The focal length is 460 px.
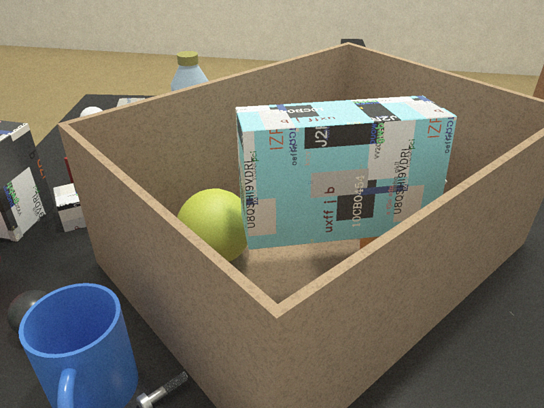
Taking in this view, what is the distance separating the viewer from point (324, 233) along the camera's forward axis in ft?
1.357

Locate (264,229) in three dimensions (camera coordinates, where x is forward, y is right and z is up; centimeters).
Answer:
(40.2, -0.6, -2.2)

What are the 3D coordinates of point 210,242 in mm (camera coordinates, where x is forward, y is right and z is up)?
(460, -62, -38)

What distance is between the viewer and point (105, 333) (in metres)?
0.330

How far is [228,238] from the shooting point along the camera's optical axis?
466 mm

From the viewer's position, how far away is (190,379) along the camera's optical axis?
39.7 centimetres

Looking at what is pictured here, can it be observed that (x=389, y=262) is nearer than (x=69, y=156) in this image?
Yes

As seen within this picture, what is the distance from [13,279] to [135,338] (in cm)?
16.8

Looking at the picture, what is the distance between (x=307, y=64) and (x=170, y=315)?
368 millimetres

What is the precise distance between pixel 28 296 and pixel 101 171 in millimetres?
145

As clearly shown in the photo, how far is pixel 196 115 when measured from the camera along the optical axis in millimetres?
510

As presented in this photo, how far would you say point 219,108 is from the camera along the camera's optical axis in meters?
0.527

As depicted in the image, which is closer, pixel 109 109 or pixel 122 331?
pixel 122 331

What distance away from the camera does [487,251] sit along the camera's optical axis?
453mm

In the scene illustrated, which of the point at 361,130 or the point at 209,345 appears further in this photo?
the point at 361,130

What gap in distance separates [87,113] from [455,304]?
0.616 m

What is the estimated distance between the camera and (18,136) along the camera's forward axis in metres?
0.522
